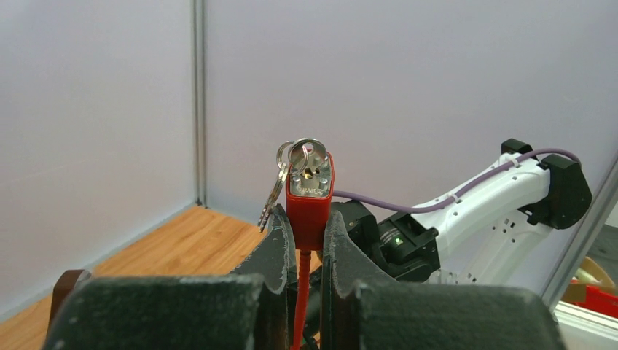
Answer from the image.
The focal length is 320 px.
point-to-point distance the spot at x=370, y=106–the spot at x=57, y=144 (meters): 0.667
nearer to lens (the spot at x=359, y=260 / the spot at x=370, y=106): spot at x=359, y=260
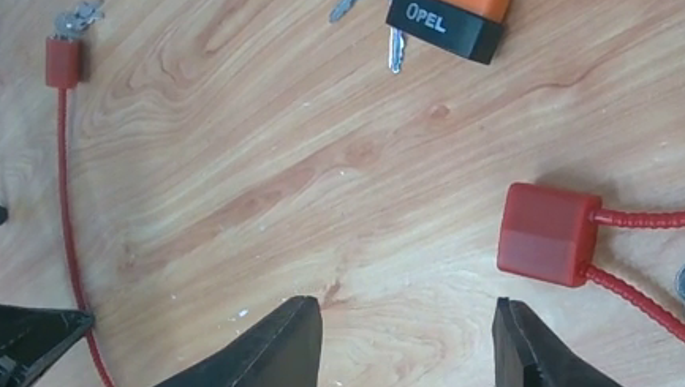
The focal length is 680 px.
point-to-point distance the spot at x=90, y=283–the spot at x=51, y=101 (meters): 0.138
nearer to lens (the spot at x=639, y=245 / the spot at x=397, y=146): spot at x=639, y=245
